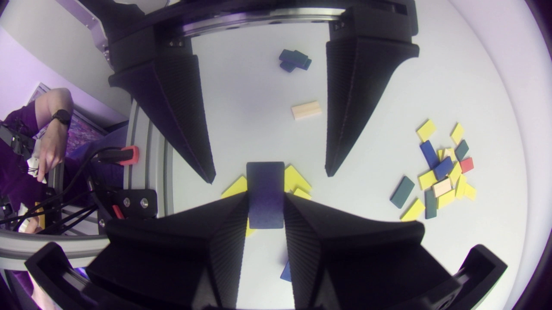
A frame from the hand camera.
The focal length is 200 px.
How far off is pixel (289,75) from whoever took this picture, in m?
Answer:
approx. 0.296 m
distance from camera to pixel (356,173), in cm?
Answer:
approx. 24.2 cm
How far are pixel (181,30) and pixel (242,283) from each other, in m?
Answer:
approx. 0.287 m
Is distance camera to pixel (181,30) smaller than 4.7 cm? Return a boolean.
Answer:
false
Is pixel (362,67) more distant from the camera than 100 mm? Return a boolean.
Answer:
false
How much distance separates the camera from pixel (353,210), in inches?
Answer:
approx. 9.1 in
